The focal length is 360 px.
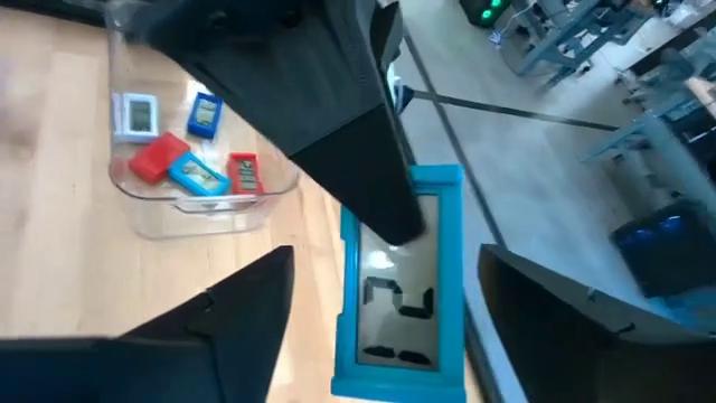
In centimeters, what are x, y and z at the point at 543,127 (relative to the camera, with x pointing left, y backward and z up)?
(-149.3, -288.9, 58.3)

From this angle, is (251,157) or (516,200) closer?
(251,157)

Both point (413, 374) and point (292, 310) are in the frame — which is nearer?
point (413, 374)

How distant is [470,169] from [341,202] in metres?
2.186

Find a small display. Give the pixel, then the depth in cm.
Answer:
(394, 302), 10.1 cm

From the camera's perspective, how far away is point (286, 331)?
1.320ft

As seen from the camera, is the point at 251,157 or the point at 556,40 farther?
the point at 556,40

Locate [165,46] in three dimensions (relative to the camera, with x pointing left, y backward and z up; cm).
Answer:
(4.3, -8.1, 3.5)

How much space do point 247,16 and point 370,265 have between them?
71mm

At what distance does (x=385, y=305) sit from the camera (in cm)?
10.2

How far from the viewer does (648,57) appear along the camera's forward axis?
4365 millimetres

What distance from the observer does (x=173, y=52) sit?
3.29 inches

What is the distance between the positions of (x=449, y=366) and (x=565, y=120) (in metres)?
3.626

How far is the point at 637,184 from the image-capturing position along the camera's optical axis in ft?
9.296

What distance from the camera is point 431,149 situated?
6.854 ft

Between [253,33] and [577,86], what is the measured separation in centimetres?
439.7

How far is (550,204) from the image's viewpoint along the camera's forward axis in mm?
2379

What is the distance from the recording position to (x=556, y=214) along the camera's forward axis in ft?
7.694
